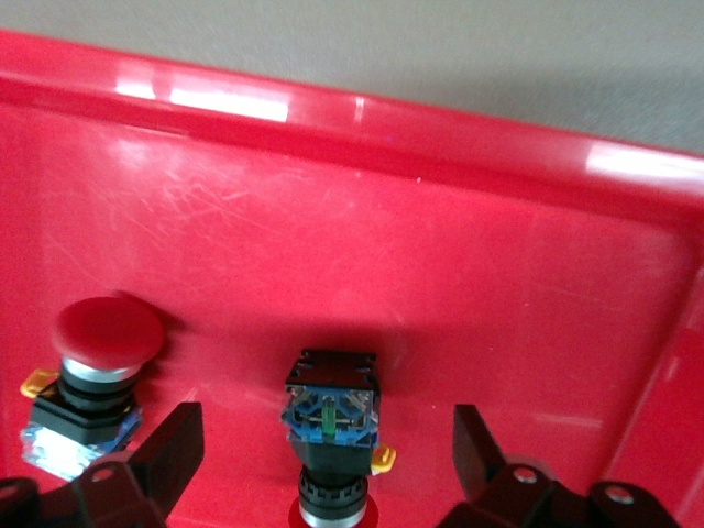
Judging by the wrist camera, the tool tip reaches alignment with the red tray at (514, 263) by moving up.
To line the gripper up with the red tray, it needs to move 70 mm right.
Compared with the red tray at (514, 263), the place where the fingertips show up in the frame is lower.
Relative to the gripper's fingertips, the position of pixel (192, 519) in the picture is lower.
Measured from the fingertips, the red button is 94 mm away.
